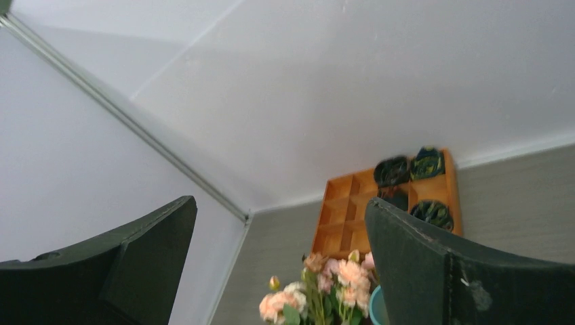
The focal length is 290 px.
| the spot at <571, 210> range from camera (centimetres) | 49.9 |
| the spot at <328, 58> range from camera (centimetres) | 61.8 |
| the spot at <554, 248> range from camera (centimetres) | 48.0 |
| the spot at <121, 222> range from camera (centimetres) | 86.0 |
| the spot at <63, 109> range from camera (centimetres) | 82.1 |
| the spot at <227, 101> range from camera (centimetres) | 78.8 |
